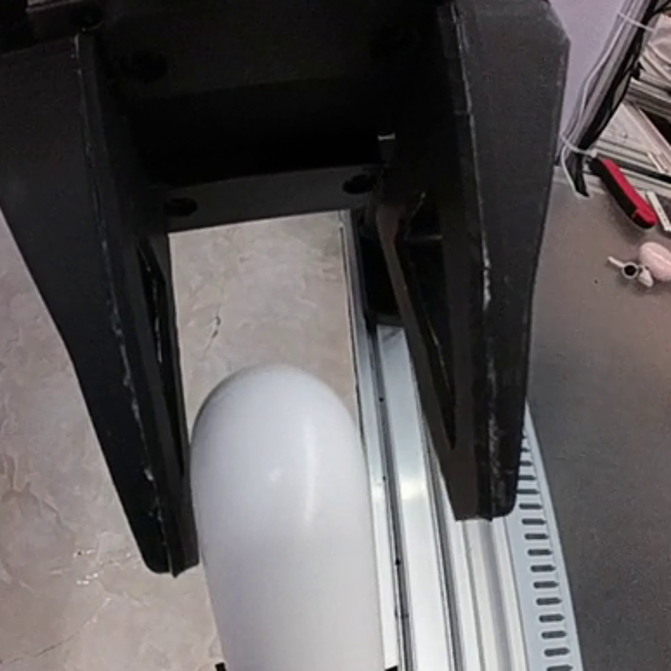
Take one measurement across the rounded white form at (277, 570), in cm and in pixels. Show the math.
Actual size ≈ 2.1 cm
Edges: (207, 578), (374, 560)
Size in pixels = sqrt((374 - 207)^2 + (578 - 560)^2) = 168 px
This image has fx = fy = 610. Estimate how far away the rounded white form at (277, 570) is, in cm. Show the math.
Depth = focal length * actual size / size in pixels = 610 * 2.1 / 168 = 7.6 cm
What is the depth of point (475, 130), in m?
0.075
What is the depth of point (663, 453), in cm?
42.7
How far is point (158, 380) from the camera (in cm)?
8.5
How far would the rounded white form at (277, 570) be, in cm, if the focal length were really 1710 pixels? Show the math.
Depth = focal length * actual size / size in pixels = 1710 * 2.1 / 168 = 21.4 cm
